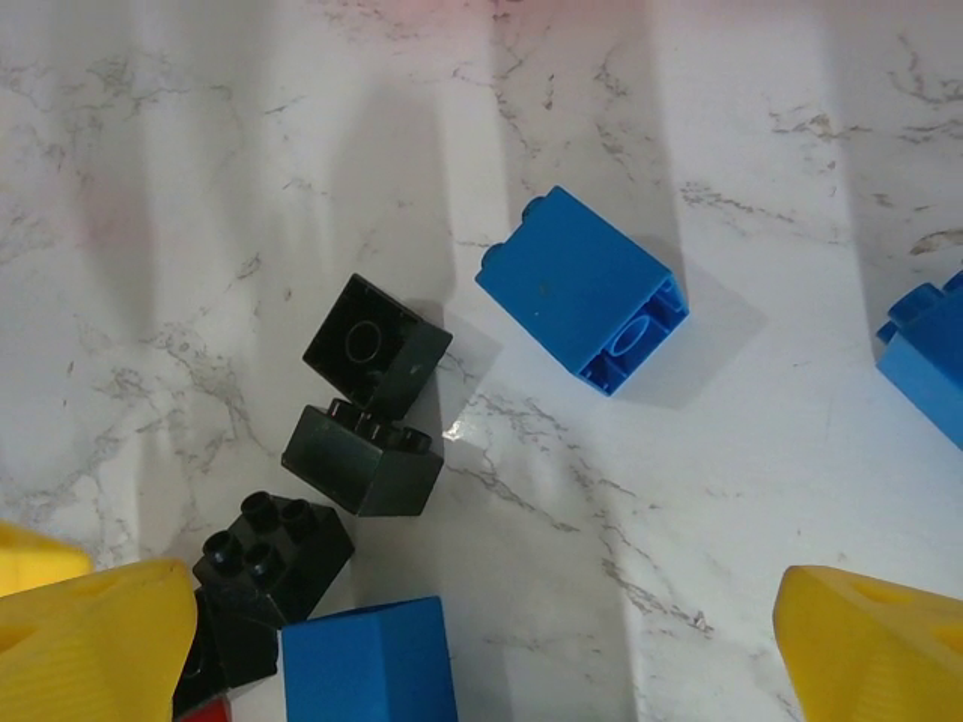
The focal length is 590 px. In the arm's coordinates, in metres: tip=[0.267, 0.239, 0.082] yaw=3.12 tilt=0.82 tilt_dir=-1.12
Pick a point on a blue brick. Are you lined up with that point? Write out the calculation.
Blue brick: at (921, 361)
Going straight down, the gripper lands at: (604, 571)
Gap right in the image ≈ 0.070 m
Gap up in the image ≈ 0.040 m
Image right, in the arm's axes = (cos(yaw), sin(yaw)) = (cos(3.12), sin(3.12)) = (-1.000, 0.022)
Image up, in the arm's axes = (-sin(yaw), cos(yaw)) = (-0.022, -1.000)
Move = gap right * image right + gap up * image up = 0.070 * (-1.000, 0.022) + 0.040 * (-0.022, -1.000) = (-0.071, -0.038) m
New position = tip + move = (0.267, 0.239) + (-0.071, -0.038) = (0.196, 0.201) m
Distance to move = sqrt((-0.071)^2 + (-0.038)^2) = 0.081 m
Lined up (within 0.02 m)? 0.081 >= 0.02, so no
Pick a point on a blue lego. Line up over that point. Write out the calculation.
Blue lego: at (583, 289)
Going straight down, the gripper lands at: (604, 571)
Gap right in the image ≈ 0.008 m (measured in the arm's xy plane; from this camera angle, the point appears left of the landing spot)
Gap up in the image ≈ 0.064 m
Image right, in the arm's axes = (cos(yaw), sin(yaw)) = (cos(3.12), sin(3.12)) = (-1.000, 0.022)
Image up, in the arm's axes = (-sin(yaw), cos(yaw)) = (-0.022, -1.000)
Move = gap right * image right + gap up * image up = 0.008 * (-1.000, 0.022) + 0.064 * (-0.022, -1.000) = (-0.009, -0.064) m
New position = tip + move = (0.267, 0.239) + (-0.009, -0.064) = (0.258, 0.175) m
Distance to move = sqrt((-0.009)^2 + (-0.064)^2) = 0.065 m
Lined up already (within 0.02 m)? 0.065 >= 0.02, so no
